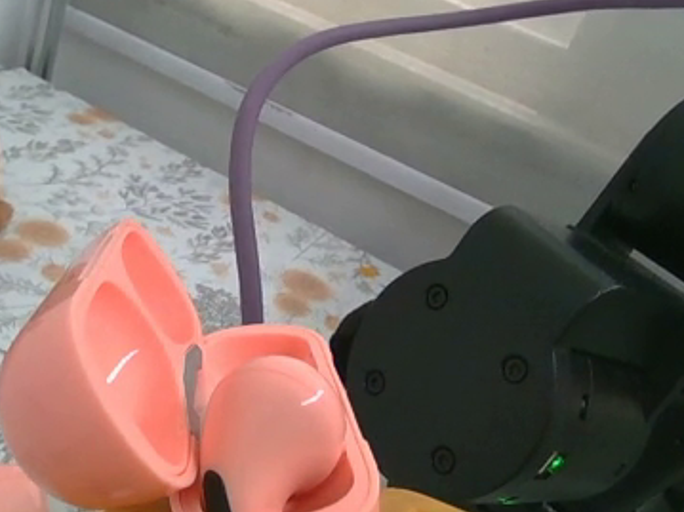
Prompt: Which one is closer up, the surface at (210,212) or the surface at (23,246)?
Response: The surface at (23,246)

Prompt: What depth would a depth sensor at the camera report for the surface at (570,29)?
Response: 0.743 m

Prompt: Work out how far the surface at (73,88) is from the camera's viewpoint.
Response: 0.938 m

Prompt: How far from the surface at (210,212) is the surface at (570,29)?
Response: 0.388 m

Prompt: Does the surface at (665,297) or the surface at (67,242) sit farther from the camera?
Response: The surface at (67,242)

